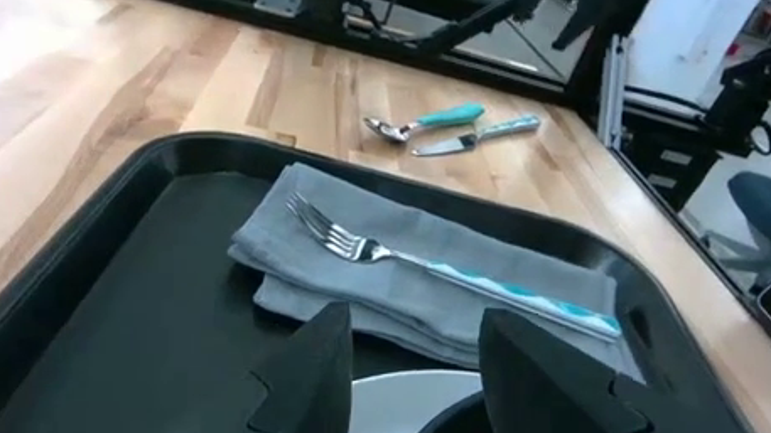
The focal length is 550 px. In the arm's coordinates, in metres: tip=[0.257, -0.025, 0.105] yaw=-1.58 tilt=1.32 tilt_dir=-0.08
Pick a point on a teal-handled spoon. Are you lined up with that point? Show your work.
Teal-handled spoon: pixel (405, 130)
Where the gripper would land if lowered vertically: below the image
Offset right in the image ≈ 0.062 m
Offset up in the image ≈ 0.403 m
Image right, in the arm's axes = (cos(yaw), sin(yaw)) = (cos(-1.58), sin(-1.58)) = (-0.009, -1.000)
Image up, in the arm's axes = (-sin(yaw), cos(yaw)) = (1.000, -0.009)
Move = offset right × image right + offset up × image up = 0.062 × (-0.009, -1.000) + 0.403 × (1.000, -0.009) = (0.402, -0.066) m
Target = tip + move = (0.257, -0.025) + (0.402, -0.066) = (0.659, -0.091) m
Distance to move = √(0.402² + (-0.066)²) = 0.407 m
Lined up (within 0.02 m)? 0.407 ≥ 0.02, so no
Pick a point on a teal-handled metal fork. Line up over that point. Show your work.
Teal-handled metal fork: pixel (380, 253)
Where the gripper would land if lowered vertically: below the image
Offset right in the image ≈ 0.031 m
Offset up in the image ≈ 0.190 m
Image right, in the arm's axes = (cos(yaw), sin(yaw)) = (cos(-1.58), sin(-1.58)) = (-0.009, -1.000)
Image up, in the arm's axes = (-sin(yaw), cos(yaw)) = (1.000, -0.009)
Move = offset right × image right + offset up × image up = 0.031 × (-0.009, -1.000) + 0.190 × (1.000, -0.009) = (0.190, -0.033) m
Target = tip + move = (0.257, -0.025) + (0.190, -0.033) = (0.447, -0.058) m
Distance to move = √(0.190² + (-0.033)²) = 0.193 m
Lined up to begin with (within 0.02 m)? 0.193 ≥ 0.02, so no
